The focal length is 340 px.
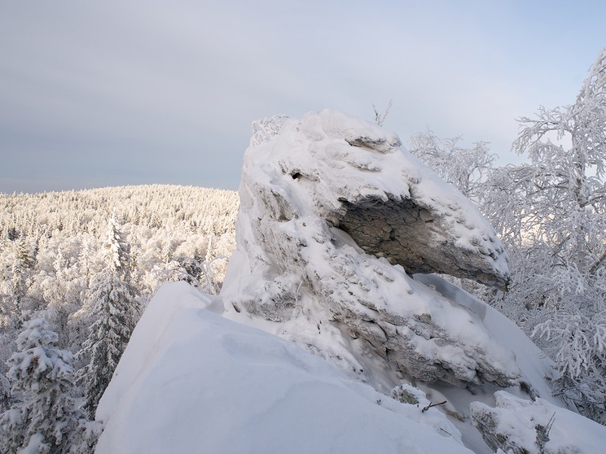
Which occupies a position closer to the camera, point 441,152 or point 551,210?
point 551,210

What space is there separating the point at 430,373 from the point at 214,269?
3485 cm

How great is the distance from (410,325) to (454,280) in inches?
369

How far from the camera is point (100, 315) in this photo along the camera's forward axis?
1702 cm

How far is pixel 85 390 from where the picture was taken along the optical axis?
54.8 ft

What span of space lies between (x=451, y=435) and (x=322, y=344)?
3833 millimetres

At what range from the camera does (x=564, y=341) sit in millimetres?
8275

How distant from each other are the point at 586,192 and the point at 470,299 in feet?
14.7

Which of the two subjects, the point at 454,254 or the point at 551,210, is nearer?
the point at 454,254

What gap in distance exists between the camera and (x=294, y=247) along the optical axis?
25.8 feet

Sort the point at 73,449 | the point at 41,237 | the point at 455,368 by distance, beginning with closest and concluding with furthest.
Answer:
the point at 73,449 < the point at 455,368 < the point at 41,237

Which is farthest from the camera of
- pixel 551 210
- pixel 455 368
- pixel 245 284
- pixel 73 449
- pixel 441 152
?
pixel 441 152

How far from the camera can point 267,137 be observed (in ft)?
40.9

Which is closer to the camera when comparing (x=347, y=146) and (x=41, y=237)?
(x=347, y=146)

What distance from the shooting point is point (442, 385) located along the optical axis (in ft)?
26.5

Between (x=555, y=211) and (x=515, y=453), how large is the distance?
27.0ft

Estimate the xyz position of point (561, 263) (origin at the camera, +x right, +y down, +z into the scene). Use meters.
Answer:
(7.80, 1.09, 10.20)

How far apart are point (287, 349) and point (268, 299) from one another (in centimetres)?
395

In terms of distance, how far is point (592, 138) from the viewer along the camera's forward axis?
9414 mm

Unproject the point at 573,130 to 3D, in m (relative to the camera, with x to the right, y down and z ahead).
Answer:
(7.72, -2.76, 9.67)

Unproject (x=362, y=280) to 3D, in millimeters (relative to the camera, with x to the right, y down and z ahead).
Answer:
(1281, 1159, 7329)

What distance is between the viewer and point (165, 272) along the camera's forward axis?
2090 centimetres

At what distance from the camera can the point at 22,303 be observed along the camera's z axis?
3791 cm
